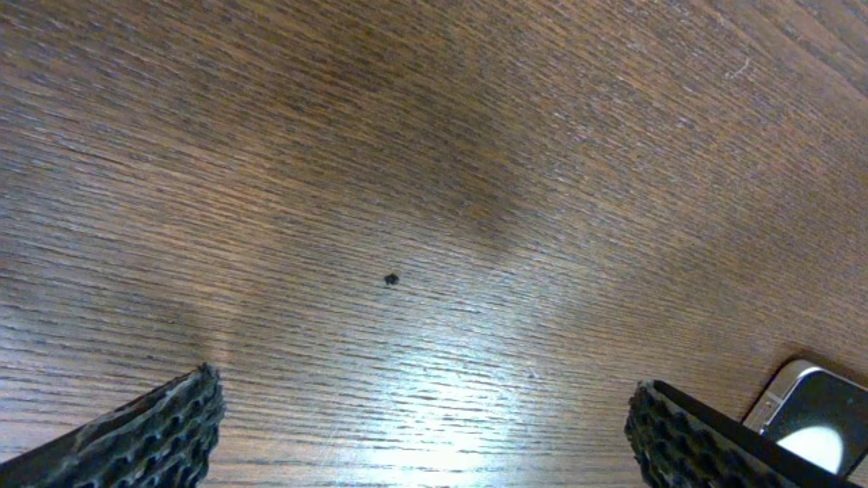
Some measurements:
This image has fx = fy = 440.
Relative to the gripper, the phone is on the right.
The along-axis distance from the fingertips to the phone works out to 5.2 cm.
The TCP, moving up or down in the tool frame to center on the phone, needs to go 6.0 cm down.
